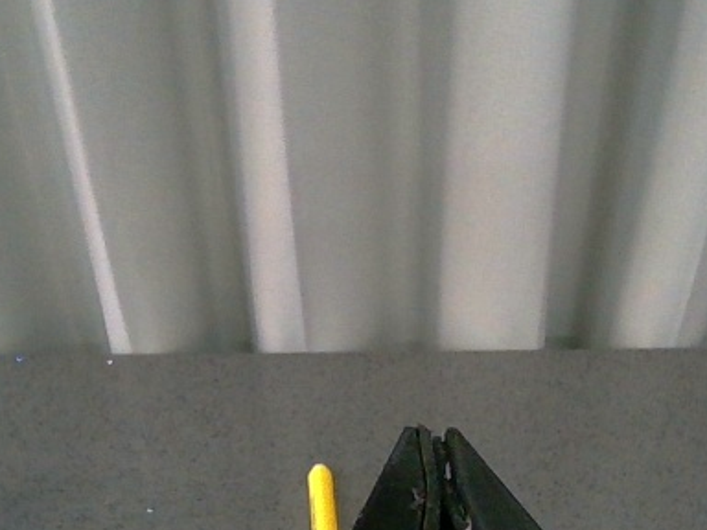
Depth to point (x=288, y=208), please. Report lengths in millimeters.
578
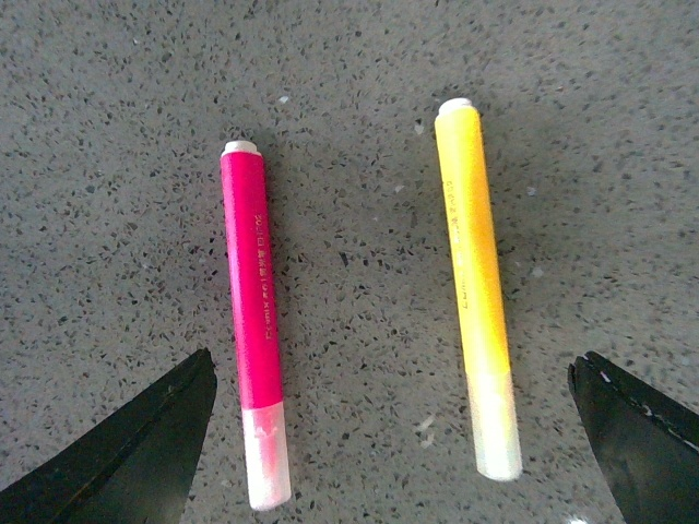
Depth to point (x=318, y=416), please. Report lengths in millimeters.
161
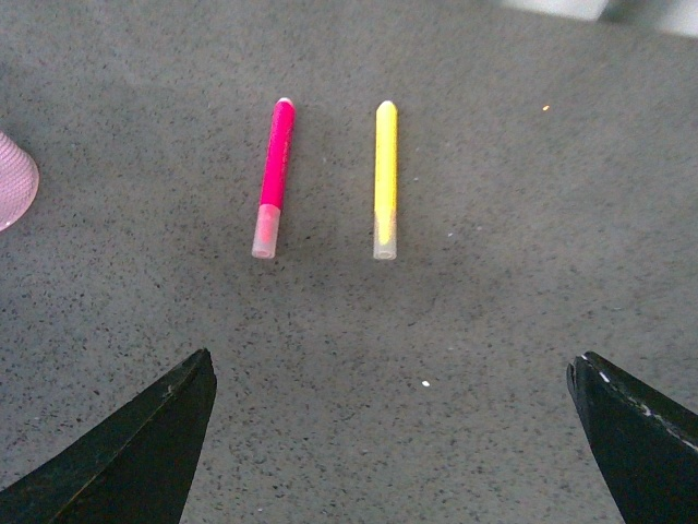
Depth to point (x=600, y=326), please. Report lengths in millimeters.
289
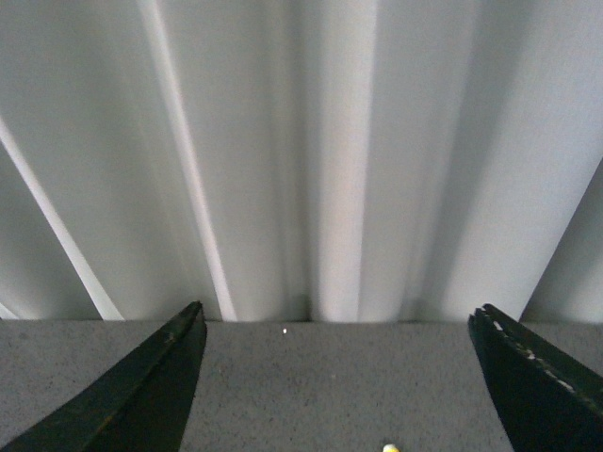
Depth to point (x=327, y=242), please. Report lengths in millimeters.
408
